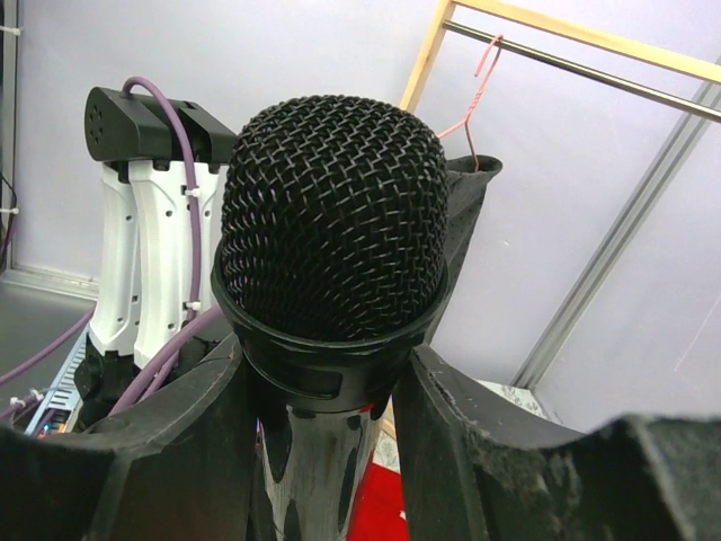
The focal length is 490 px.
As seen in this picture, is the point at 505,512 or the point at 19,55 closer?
the point at 505,512

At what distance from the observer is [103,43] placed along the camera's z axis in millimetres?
644

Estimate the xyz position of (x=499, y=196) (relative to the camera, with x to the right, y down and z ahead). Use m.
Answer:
(0.237, -0.126, 0.853)

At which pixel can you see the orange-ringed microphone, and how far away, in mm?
[334, 248], 88 mm

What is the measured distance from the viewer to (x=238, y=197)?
92 mm

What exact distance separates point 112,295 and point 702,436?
19.90 inches

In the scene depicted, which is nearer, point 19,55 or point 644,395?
point 19,55

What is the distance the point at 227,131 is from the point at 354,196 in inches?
14.42

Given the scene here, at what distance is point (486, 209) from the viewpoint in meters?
0.860

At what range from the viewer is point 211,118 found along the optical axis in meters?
0.427

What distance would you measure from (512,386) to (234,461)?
1.059 meters

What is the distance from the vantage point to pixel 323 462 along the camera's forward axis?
0.404ft

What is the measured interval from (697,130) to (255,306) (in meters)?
0.946

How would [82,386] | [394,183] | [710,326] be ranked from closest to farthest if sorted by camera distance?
1. [394,183]
2. [82,386]
3. [710,326]

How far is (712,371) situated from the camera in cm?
71.0

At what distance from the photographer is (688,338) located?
755 mm

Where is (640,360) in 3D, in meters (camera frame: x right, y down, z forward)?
(0.459, 0.148, 0.825)

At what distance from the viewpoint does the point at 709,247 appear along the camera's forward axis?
76.3 centimetres
